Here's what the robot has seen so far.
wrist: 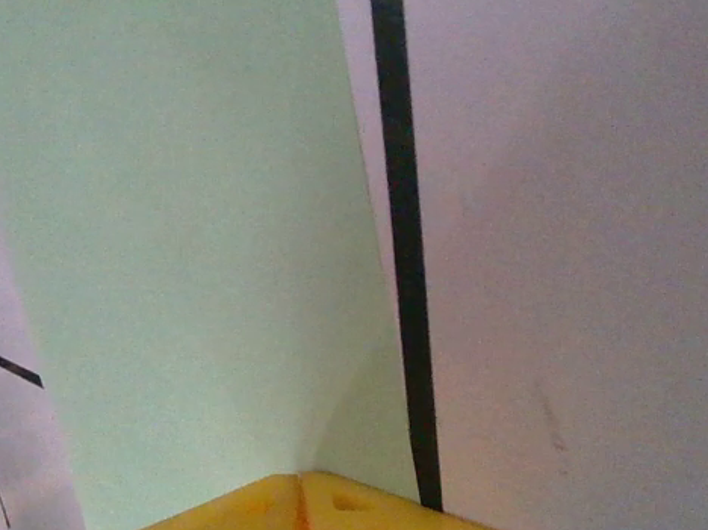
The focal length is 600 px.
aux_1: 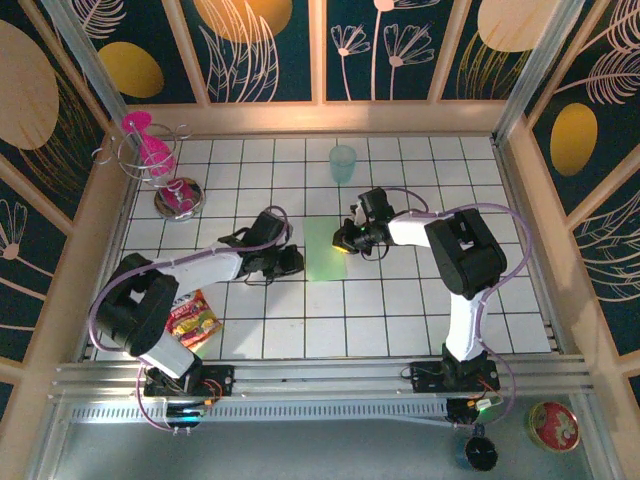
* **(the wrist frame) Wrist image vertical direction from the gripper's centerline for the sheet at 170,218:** up
